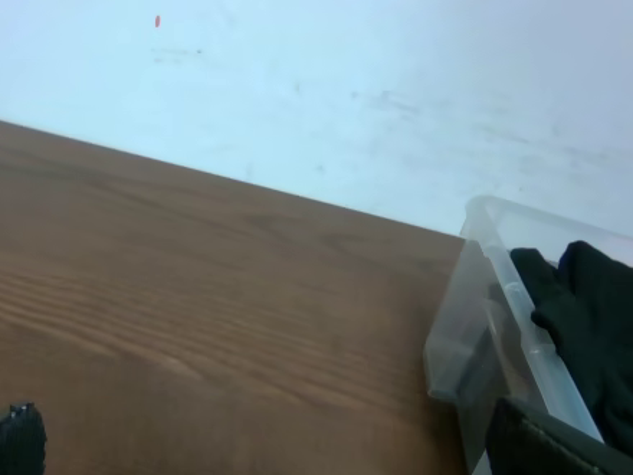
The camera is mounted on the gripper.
Prompt: Still short of the black garment near (625, 317) after the jaws advance 0.32 m straight ahead? Yes or no?
Response: No.

Prompt: Is the container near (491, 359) on the gripper's right or left side?
Response: Right.

Prompt: Tool tip moves 0.08 m along its heading. Still short of the container afterwards? Yes or no?
Response: Yes.

Prompt: Say whether the arm needs to shift left or right to align with the black garment near (625, 317).
Response: Right.

